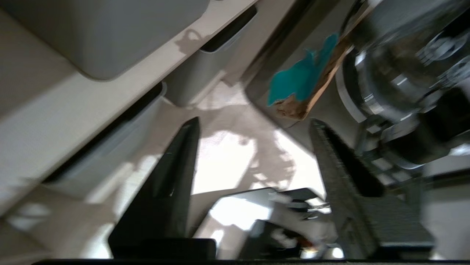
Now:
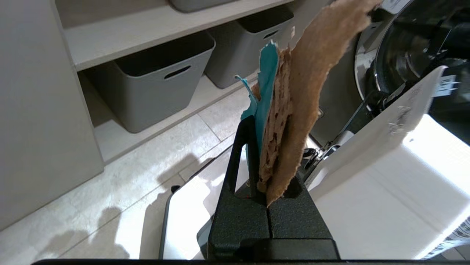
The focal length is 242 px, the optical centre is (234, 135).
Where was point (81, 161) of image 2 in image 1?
out of view
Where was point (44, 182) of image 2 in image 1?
out of view
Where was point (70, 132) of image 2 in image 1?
out of view
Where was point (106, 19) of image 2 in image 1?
out of view
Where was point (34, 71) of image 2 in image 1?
out of view
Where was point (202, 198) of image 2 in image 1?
out of view
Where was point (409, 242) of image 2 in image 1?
out of view
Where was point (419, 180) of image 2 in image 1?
out of view
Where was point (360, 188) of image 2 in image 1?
out of view
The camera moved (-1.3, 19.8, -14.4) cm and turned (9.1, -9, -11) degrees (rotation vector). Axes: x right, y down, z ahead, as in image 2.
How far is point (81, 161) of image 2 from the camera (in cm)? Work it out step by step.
Same point in image 1: out of view, so can't triangulate
Depth by eye ≈ 56.7 cm
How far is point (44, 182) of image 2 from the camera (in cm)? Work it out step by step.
Same point in image 1: out of view, so can't triangulate
Depth by eye ≈ 53.2 cm
